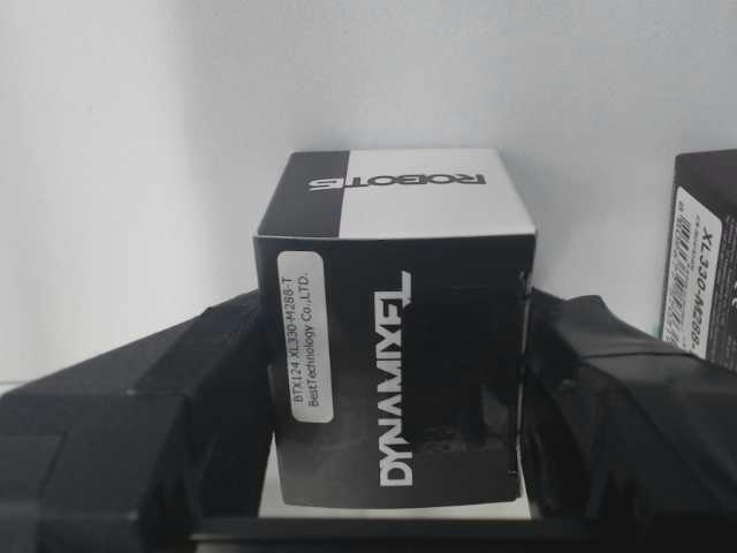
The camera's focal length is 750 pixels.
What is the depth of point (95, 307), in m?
0.196
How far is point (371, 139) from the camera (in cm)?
17.4
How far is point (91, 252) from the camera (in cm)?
19.0
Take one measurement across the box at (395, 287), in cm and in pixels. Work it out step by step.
Physical span ≈ 7.7 cm
Endpoints: (394, 150), (397, 507)
Span in pixels = √((397 - 394)² + (507 - 150)²) = 357 px
